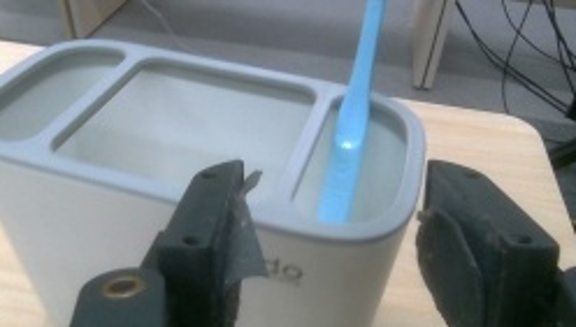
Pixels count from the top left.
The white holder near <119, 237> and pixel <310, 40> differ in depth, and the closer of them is the white holder near <119, 237>.
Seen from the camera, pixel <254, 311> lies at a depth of 16.5cm.
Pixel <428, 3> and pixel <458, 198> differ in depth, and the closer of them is pixel <458, 198>.
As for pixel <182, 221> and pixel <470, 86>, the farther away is pixel <470, 86>.
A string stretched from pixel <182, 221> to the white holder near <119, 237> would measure 8.8cm.
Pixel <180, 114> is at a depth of 21.7cm.
